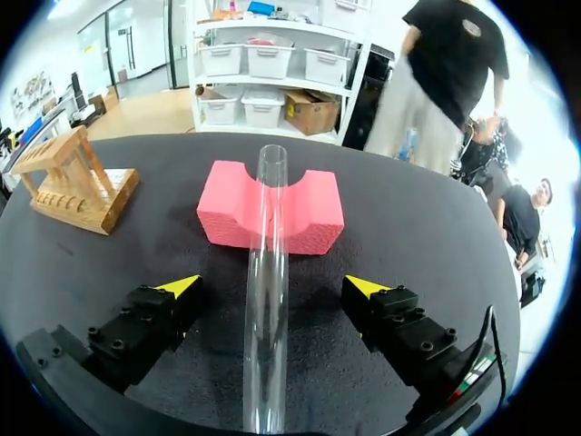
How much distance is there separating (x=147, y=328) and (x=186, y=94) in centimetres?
319.6

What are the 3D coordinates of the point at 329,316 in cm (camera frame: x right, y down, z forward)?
(3.1, 6.4, 10.2)

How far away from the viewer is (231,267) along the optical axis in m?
0.116

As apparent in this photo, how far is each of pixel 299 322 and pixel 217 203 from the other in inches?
3.24

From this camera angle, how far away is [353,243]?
5.36 inches

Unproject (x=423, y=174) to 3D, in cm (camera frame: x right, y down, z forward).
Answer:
(20.9, -5.3, 21.6)

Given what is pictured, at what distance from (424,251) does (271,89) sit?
1571 millimetres

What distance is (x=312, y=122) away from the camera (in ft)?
4.190

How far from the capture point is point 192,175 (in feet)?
0.535

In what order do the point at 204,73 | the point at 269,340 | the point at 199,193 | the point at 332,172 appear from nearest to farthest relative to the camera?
1. the point at 269,340
2. the point at 199,193
3. the point at 332,172
4. the point at 204,73

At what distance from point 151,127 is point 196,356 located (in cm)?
235.5

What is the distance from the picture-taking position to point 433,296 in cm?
11.0

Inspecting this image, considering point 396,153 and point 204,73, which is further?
point 396,153

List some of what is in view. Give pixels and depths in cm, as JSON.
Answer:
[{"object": "tube", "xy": [269, 300], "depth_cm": 8.1}]

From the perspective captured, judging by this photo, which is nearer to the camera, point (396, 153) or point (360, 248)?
point (360, 248)

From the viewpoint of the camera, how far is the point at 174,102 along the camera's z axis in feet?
6.931

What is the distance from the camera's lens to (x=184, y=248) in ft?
0.393

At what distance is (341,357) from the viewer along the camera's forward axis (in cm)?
8.5
